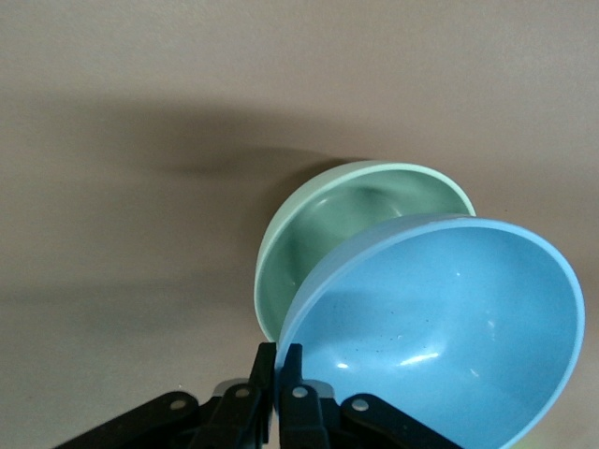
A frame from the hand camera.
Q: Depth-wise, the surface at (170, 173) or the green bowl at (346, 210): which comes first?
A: surface at (170, 173)
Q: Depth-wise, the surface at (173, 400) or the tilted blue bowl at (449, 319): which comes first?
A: surface at (173, 400)
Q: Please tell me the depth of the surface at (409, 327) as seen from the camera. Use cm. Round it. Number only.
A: 19
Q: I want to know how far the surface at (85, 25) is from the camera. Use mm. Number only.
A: 153
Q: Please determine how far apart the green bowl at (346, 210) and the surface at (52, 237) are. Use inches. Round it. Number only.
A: 6
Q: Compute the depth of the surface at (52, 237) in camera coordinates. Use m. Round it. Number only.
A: 0.19
